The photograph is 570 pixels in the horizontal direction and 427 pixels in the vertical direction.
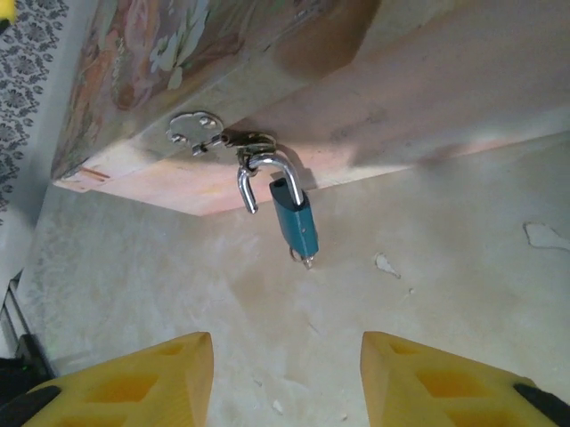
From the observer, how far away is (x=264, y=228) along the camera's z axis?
0.187 metres

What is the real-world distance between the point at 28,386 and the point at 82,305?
0.112 metres

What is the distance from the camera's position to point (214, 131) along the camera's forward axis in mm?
109

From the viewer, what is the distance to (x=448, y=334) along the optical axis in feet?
0.376

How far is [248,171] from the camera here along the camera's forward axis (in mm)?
127

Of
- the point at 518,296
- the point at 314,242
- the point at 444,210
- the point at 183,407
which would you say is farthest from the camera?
the point at 314,242

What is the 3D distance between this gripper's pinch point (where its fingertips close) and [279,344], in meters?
0.074

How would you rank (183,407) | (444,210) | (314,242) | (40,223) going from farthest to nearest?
1. (40,223)
2. (314,242)
3. (444,210)
4. (183,407)

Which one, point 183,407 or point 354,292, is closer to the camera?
point 183,407

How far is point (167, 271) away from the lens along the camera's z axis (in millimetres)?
247

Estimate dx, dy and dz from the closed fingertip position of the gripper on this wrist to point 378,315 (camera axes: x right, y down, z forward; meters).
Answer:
(0.035, 0.002, 0.039)

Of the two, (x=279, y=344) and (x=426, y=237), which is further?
(x=279, y=344)

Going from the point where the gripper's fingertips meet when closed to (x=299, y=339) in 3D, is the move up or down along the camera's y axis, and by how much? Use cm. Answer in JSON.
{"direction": "down", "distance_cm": 1.9}

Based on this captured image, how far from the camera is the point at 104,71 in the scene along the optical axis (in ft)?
0.503

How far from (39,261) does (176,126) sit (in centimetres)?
52.3

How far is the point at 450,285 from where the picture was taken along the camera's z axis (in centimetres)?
11.8

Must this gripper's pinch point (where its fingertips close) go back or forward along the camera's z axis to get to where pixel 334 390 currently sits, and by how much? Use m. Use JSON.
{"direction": "forward", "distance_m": 0.045}

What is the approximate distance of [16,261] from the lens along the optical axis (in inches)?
24.18

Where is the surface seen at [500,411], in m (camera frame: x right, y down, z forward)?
(0.036, 0.033, 0.058)

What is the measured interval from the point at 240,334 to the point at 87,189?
0.342 feet

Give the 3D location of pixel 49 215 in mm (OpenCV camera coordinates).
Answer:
(-355, -2, 523)

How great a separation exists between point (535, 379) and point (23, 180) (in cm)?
74.1

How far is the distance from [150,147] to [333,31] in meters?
0.077

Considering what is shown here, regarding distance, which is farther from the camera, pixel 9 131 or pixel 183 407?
pixel 9 131

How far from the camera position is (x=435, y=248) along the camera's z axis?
0.405 ft

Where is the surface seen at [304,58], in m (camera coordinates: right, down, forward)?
(0.004, -0.036, 0.079)

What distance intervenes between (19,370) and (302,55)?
1.519 feet
